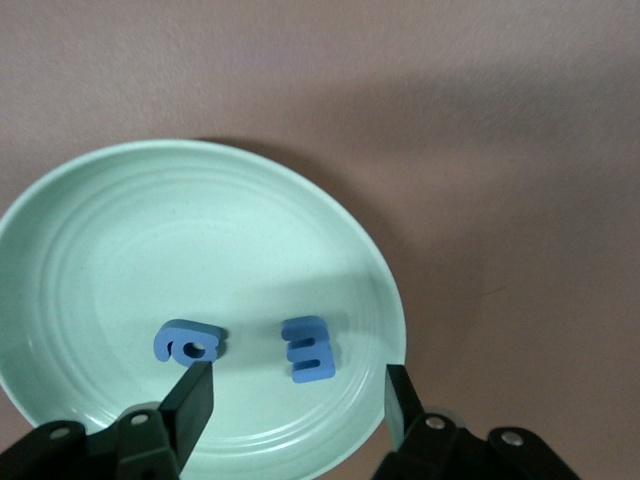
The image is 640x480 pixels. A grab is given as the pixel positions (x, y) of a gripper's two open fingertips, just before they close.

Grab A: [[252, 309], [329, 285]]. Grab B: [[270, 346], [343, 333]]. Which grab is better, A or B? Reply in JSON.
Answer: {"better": "B", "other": "misses"}

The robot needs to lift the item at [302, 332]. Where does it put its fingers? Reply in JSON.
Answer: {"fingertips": [[274, 385], [341, 307]]}

